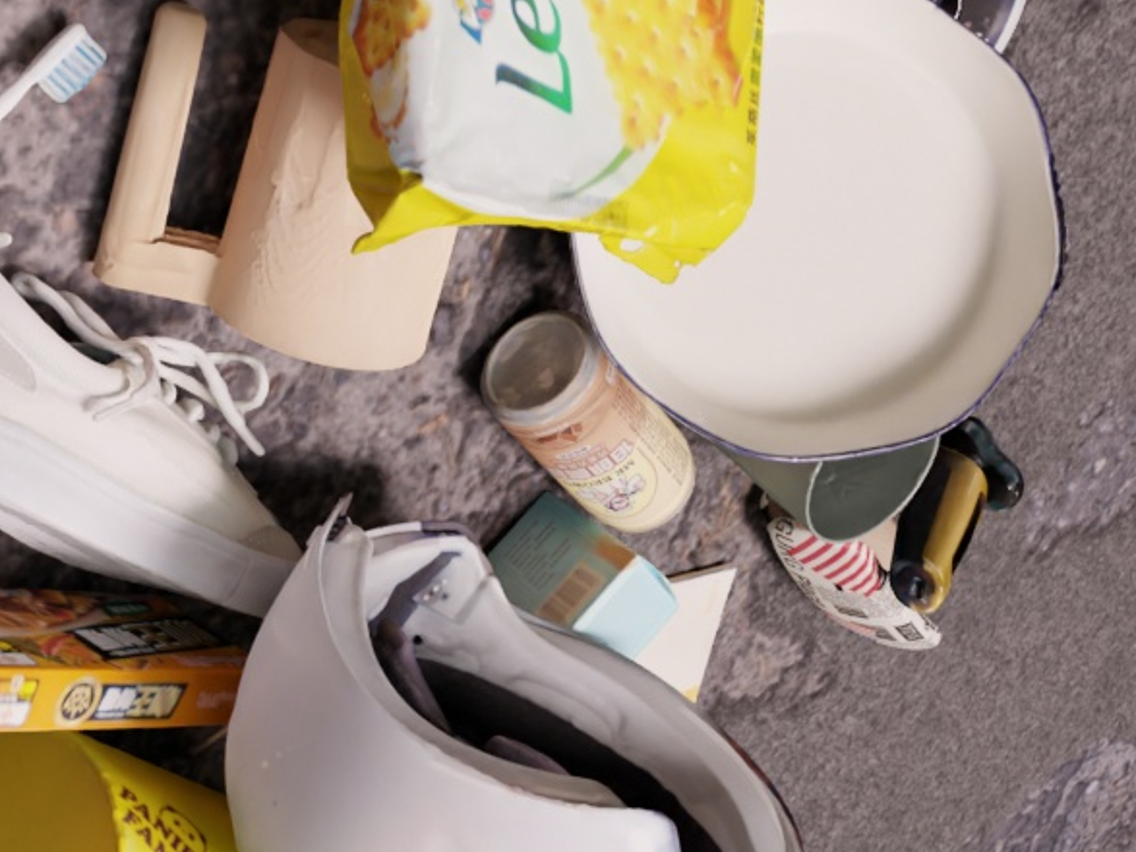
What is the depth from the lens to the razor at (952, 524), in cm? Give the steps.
Edge pixels: (997, 442), (891, 586)
Physical size across the view ≈ 9.8 cm
Size in pixels = √((997 - 891)² + (586 - 442)²) = 179 px
Focal length ≈ 1780 px
Depth = focal length · physical size / size in pixels = 1780 · 9.8 / 179 = 97.5 cm
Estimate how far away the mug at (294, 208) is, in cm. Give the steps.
Edge pixels: (118, 157), (455, 241)
Physical size across the view ≈ 12.4 cm
Size in pixels = √((455 - 118)² + (241 - 157)²) = 347 px
Depth = focal length · physical size / size in pixels = 1780 · 12.4 / 347 = 63.6 cm
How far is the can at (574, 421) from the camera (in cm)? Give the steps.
Edge pixels: (504, 330), (678, 516)
Physical size across the view ≈ 11.6 cm
Size in pixels = √((678 - 504)² + (516 - 330)²) = 255 px
Depth = focal length · physical size / size in pixels = 1780 · 11.6 / 255 = 81.0 cm
